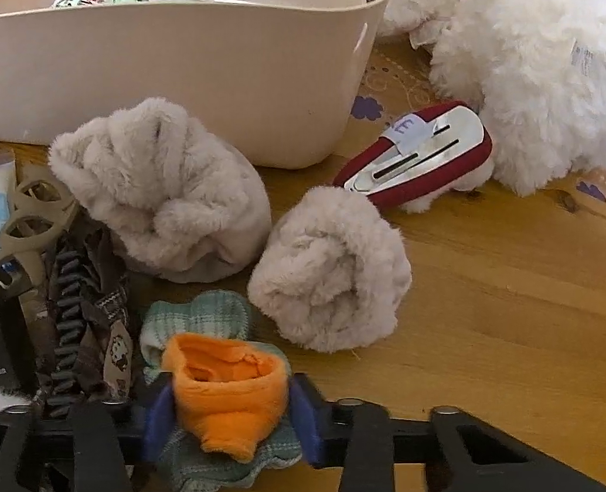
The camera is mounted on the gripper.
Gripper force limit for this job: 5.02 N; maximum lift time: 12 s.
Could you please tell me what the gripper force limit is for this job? The gripper force limit is 5.02 N.
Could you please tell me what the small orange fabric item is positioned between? It is between the two dark jaws of the gripper.
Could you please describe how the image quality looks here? The image is reasonably bright but looks somewhat soft and grainy.
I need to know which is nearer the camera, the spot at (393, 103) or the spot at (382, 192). The spot at (382, 192).
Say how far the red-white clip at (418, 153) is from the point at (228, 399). 15.9 cm.
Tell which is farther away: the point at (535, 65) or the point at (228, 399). The point at (535, 65).
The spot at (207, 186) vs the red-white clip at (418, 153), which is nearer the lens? The spot at (207, 186).
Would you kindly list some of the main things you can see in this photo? Fluffy fabric bundles, orange fabric item, green checked fabric, red-and-white clip, pale bin, white fluffy item, gripper jaws
